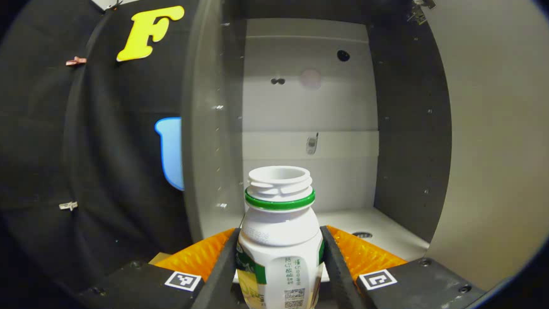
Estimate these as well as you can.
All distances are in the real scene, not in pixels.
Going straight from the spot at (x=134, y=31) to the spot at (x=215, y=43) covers 75.8 cm.
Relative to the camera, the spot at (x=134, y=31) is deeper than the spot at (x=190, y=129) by 36.8 cm.
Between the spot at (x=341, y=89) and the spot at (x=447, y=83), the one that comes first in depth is the spot at (x=447, y=83).
